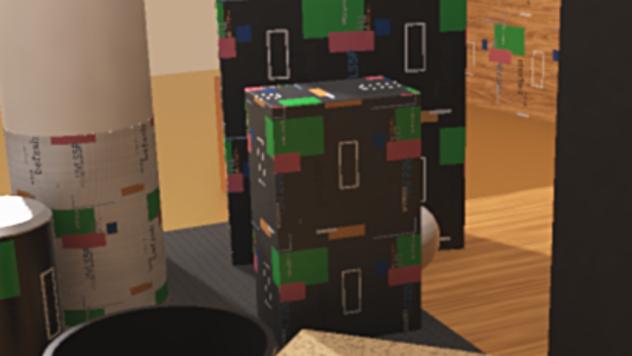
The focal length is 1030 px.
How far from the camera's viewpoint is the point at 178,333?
450mm

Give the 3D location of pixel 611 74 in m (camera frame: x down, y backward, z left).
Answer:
(-0.056, -0.557, -0.159)

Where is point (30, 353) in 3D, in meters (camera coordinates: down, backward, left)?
(0.093, -0.546, 0.152)

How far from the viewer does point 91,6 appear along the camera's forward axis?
0.561 m

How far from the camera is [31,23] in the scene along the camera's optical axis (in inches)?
21.99

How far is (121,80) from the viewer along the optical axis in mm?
580

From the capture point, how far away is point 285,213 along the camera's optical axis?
0.630 meters

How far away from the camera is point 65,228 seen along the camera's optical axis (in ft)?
1.931

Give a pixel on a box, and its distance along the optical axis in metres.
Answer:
(336, 207), 0.640 metres

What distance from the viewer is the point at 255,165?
0.668m

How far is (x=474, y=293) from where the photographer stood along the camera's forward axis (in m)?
0.742
